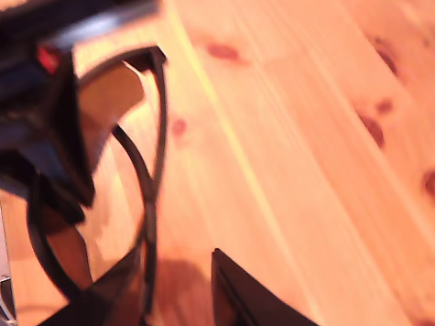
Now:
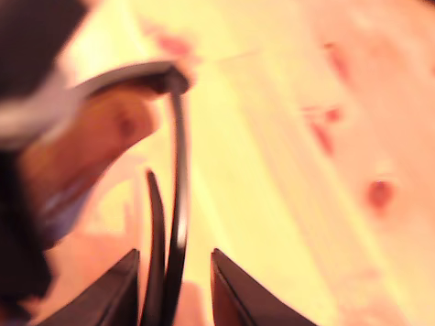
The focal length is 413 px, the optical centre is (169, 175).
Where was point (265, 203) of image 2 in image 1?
[315, 194]
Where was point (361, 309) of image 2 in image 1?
[419, 295]
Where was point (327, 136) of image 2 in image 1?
[378, 128]
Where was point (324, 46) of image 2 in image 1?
[373, 41]
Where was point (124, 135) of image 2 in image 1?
moved
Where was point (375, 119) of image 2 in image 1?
[429, 109]
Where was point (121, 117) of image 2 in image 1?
moved
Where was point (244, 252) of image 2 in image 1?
[296, 240]
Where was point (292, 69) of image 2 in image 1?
[340, 65]
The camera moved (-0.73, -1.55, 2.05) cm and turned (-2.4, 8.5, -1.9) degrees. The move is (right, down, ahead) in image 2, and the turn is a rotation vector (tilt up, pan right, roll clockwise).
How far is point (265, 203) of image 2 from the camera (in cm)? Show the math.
Match in image 1: (315, 194)
Lens distortion: small
Corrected for the turn = (315, 194) rotated by (2.4, -8.5, 1.9) degrees = (249, 180)
Disparity in y = 180 - 203 = -23 px
Pixels from centre = 180 - 175 = 5 px
Depth = (focal length · move down - pixels from centre · move ahead) / disparity = (413 · (-1.55) - 5 · 2.05) / (-23) = (-640.15 - 10.25) / (-23) = -650.4 / (-23) = 28.3 cm
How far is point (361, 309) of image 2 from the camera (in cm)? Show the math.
Match in image 1: (419, 295)
Lens distortion: small
Corrected for the turn = (419, 295) rotated by (2.4, -8.5, 1.9) degrees = (336, 275)
Disparity in y = 275 - 309 = -34 px
Pixels from centre = 275 - 175 = 100 px
Depth = (focal length · move down - pixels from centre · move ahead) / disparity = (413 · (-1.55) - 100 · 2.05) / (-34) = (-640.15 - 205) / (-34) = -845.15 / (-34) = 24.9 cm
